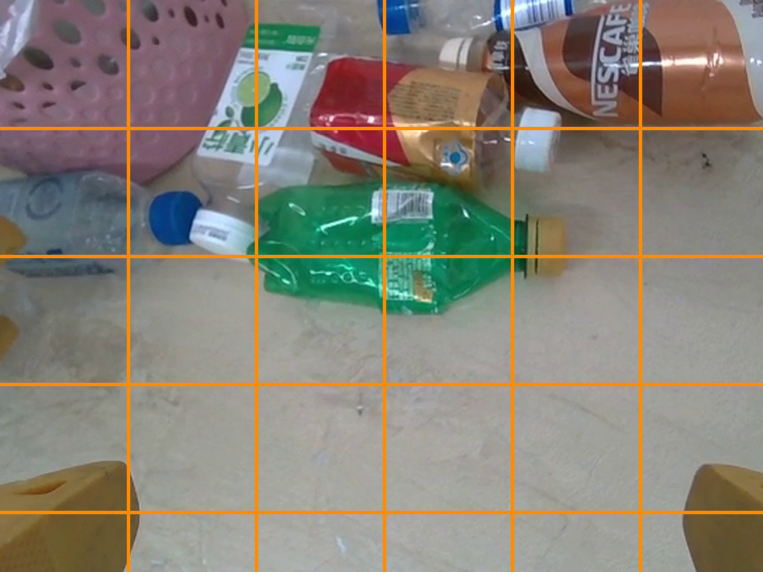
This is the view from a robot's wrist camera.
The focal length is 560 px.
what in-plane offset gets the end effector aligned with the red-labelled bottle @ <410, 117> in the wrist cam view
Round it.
0 inches to the left, 1 inch up.
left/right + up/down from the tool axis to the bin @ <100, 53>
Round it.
6 inches to the left, 2 inches up.
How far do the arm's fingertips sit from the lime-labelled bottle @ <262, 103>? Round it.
11 inches.
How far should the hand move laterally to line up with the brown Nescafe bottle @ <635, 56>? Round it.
4 inches to the right.
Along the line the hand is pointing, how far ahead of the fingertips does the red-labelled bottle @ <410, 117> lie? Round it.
8 inches.
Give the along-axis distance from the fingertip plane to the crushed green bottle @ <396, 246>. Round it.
8 inches.
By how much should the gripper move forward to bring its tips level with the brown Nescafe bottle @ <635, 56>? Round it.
8 inches.
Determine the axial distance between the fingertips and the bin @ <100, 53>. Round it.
9 inches.
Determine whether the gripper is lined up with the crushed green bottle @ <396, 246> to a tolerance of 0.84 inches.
No.
